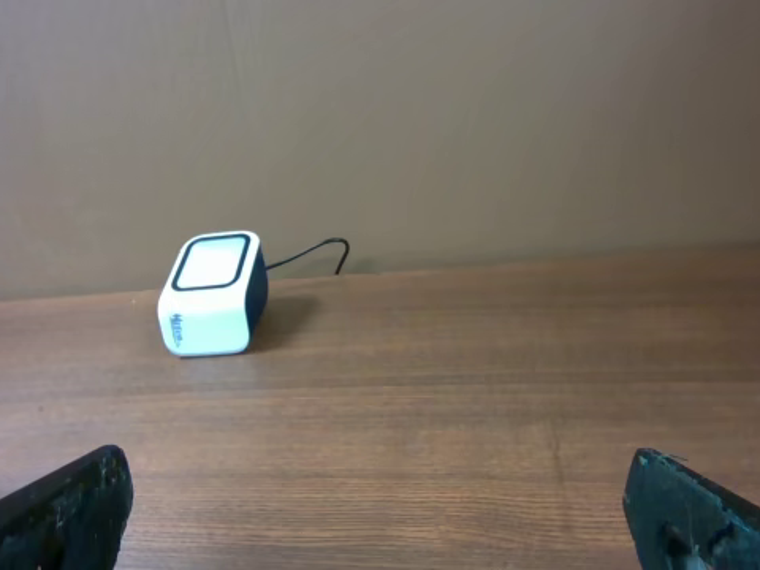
In this image, is the scanner at x=208, y=296 less than 82 centimeters from the tips of the fingers? yes
